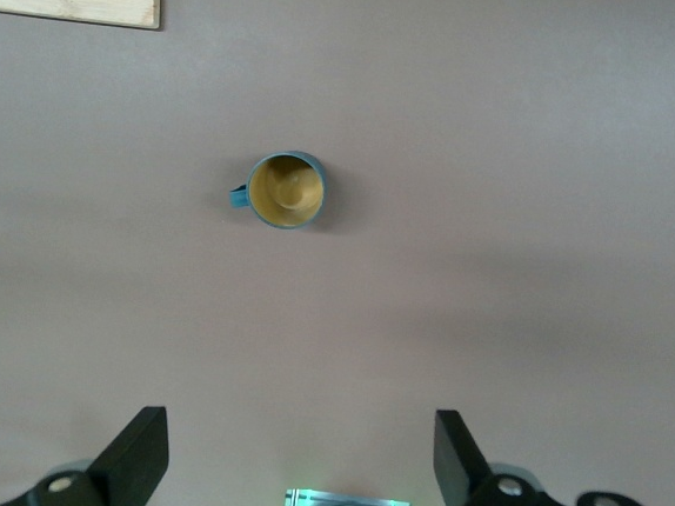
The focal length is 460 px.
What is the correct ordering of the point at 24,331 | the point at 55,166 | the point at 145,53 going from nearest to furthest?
the point at 145,53 → the point at 55,166 → the point at 24,331

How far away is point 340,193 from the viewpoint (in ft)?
1.889

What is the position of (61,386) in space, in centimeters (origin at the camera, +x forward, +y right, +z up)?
(66.2, -40.6, -19.7)

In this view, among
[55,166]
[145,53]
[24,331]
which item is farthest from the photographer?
[24,331]

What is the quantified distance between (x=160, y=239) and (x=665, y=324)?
0.686m

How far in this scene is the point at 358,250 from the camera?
0.595 metres

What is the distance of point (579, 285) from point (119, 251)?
0.612m

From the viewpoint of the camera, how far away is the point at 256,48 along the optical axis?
532mm

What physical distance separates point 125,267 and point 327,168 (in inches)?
11.95

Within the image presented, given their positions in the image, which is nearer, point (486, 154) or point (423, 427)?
point (486, 154)

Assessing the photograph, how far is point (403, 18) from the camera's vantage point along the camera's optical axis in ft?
1.704

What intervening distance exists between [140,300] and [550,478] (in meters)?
0.657

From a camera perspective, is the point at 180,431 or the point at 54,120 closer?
the point at 54,120

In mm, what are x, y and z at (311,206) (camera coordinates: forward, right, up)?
(577, -34, 59)

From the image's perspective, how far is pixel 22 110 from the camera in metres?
0.558

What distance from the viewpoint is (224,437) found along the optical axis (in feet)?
2.224

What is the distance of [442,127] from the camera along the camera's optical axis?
1.807ft

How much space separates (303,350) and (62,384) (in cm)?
36.2

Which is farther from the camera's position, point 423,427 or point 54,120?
point 423,427

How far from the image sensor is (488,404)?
25.60 inches

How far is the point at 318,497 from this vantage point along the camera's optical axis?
70.3 centimetres

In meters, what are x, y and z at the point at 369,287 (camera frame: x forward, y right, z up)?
(0.608, 0.043, -0.046)

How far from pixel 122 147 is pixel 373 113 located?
0.315 m
